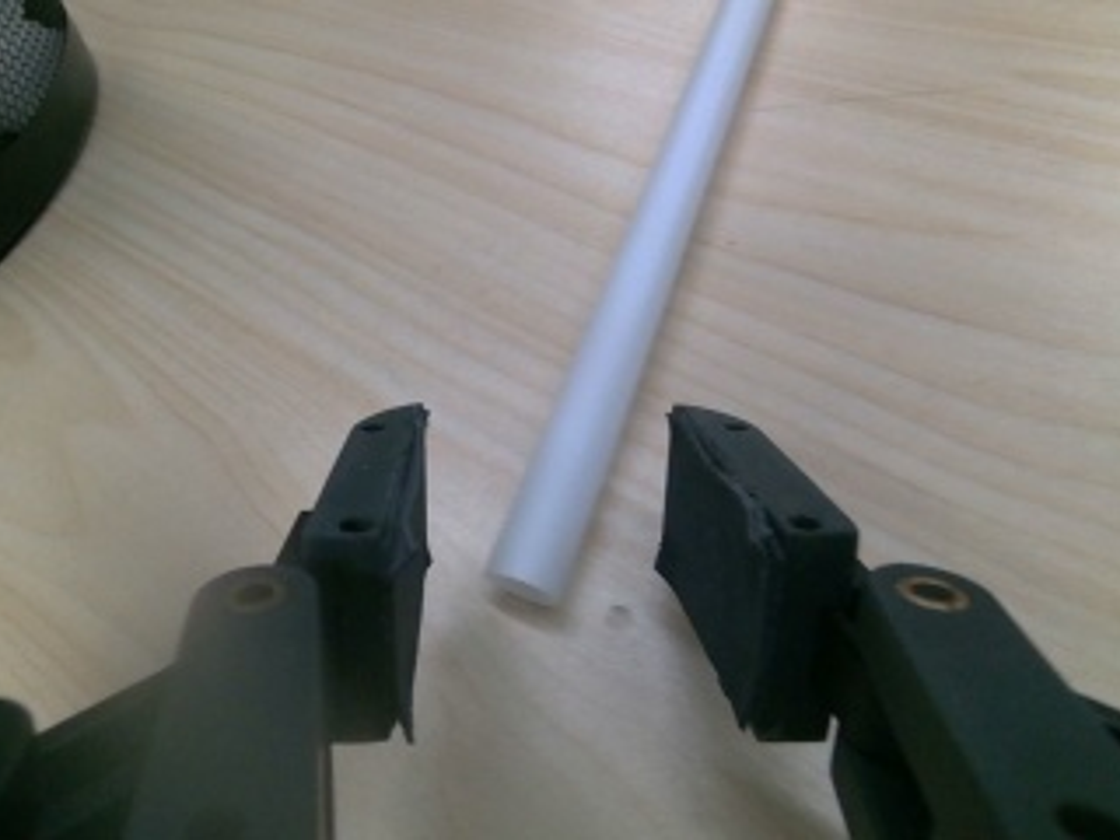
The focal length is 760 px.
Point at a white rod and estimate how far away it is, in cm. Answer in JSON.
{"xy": [537, 551], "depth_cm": 11.6}
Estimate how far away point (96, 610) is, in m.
0.14
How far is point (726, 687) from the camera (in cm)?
8.1
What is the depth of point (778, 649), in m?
0.07
